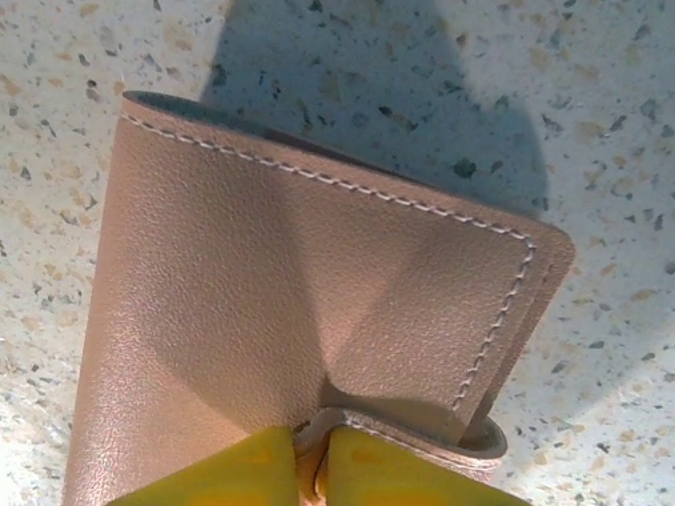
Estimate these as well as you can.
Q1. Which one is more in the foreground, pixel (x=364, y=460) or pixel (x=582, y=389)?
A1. pixel (x=364, y=460)

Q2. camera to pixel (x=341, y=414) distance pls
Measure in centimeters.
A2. 9.0cm

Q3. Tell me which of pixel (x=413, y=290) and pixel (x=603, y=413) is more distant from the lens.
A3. pixel (x=603, y=413)

